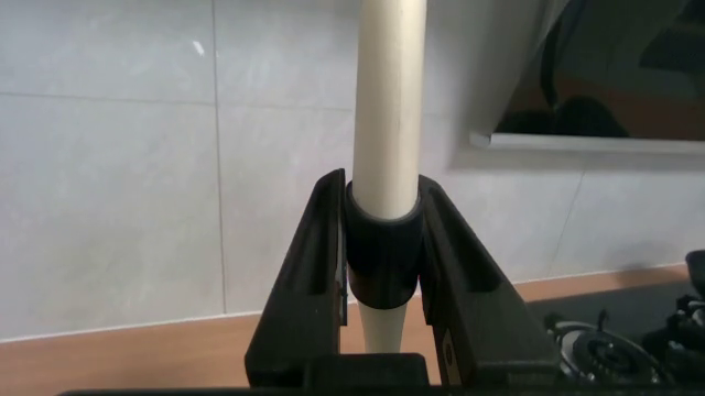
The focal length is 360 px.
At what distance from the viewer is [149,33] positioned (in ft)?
1.600

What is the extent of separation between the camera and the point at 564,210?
2.911 ft

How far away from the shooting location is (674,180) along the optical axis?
37.08 inches

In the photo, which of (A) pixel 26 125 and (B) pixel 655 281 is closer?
(A) pixel 26 125

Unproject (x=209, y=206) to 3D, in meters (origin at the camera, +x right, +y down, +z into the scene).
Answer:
(-0.242, 0.006, 0.616)

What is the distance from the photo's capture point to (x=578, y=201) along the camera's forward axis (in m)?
0.876

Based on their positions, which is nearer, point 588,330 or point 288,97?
point 288,97

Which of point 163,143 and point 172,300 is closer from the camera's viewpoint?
point 163,143

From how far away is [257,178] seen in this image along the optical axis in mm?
621

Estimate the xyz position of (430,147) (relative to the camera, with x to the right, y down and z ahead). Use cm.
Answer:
(15.6, -10.7, 69.9)

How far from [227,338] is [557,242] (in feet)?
2.743

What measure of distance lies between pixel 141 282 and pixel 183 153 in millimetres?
257

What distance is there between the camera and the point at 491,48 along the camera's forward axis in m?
0.654

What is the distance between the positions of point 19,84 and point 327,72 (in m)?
0.421

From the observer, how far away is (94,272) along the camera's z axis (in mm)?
604

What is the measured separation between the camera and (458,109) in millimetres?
686

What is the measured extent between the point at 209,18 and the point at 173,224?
335 mm

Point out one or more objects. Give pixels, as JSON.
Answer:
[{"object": "cream round-handled utensil", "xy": [388, 99]}]
